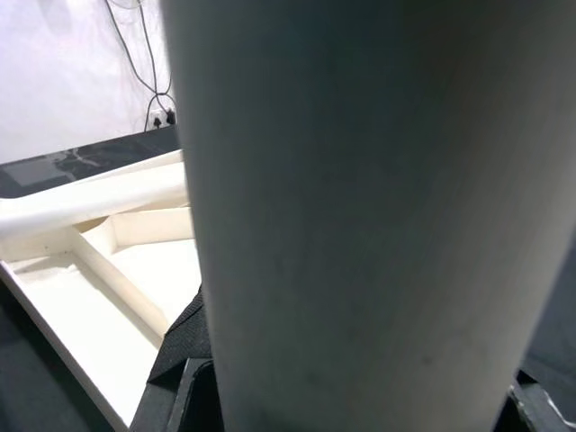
- Looking at this photo, what's the depth of the spot at (328, 80)? Answer in a sentence.
- The camera depth at the spot at (328, 80) is 0.042 metres.
- Is the leg at (360, 180) less than 0.07 metres out from the lens? (Y/N)
- Y
- What's the length of the vector from the spot at (166, 340) to the leg at (360, 180)? Answer in a sentence.
- The vector from the spot at (166, 340) to the leg at (360, 180) has a length of 0.053 metres.
